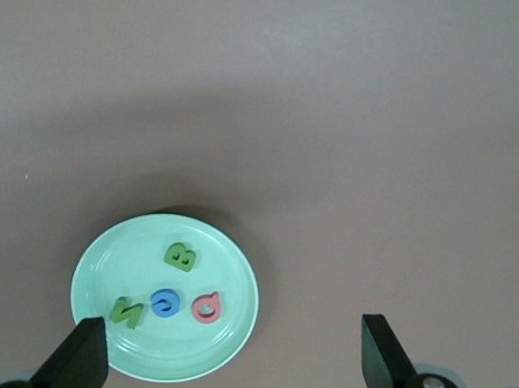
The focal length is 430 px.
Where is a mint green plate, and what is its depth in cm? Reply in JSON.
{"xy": [176, 348], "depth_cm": 49.2}
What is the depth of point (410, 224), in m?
0.480
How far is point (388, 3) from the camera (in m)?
0.429
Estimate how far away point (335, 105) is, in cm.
44.8
